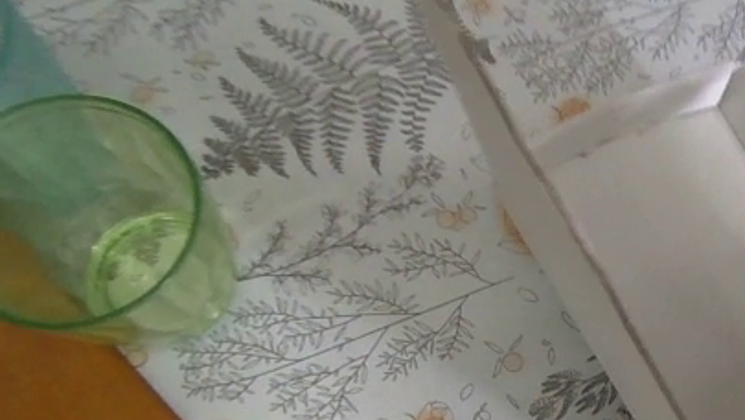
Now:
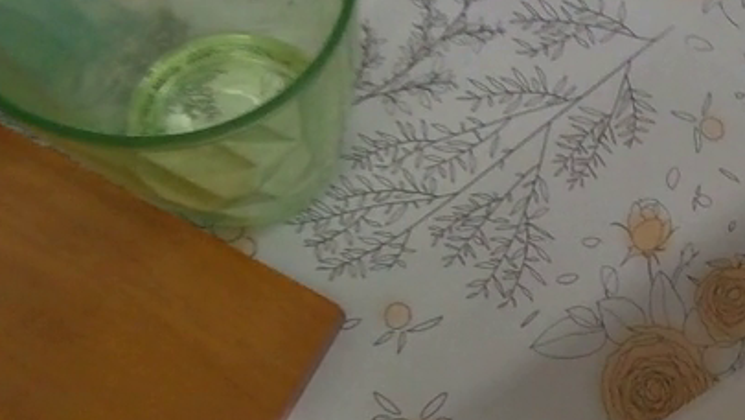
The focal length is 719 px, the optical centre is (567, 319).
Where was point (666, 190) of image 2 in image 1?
[458, 400]
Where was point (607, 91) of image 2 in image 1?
[441, 314]
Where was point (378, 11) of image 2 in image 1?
[294, 216]
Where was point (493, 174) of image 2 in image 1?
[332, 353]
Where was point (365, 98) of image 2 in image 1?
[261, 275]
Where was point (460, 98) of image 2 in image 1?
[329, 292]
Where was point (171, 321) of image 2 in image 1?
[58, 400]
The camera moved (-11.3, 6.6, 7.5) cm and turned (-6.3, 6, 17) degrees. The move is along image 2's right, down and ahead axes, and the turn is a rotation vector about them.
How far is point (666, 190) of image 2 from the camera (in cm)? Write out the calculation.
Match in image 1: (458, 400)
Lens distortion: small
Corrected for the turn = (458, 400) rotated by (6.3, -6, -17) degrees = (399, 362)
Disparity in x = 399 − 666 = -267 px
Pixels from centre = 399 − 567 = -168 px
Depth = (focal length × move right − pixels from centre × move ahead) / disparity = (719 × (-11.3) − (-168) × 7.5) / (-267) = (-8124.7 − (-1260)) / (-267) = -6864.7 / (-267) = 25.7 cm
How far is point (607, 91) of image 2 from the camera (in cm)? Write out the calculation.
Match in image 1: (441, 314)
Lens distortion: small
Corrected for the turn = (441, 314) rotated by (6.3, -6, -17) degrees = (354, 284)
Disparity in x = 354 − 607 = -253 px
Pixels from centre = 354 − 567 = -213 px
Depth = (focal length × move right − pixels from centre × move ahead) / disparity = (719 × (-11.3) − (-213) × 7.5) / (-253) = (-8124.7 − (-1597.5)) / (-253) = -6527.2 / (-253) = 25.8 cm
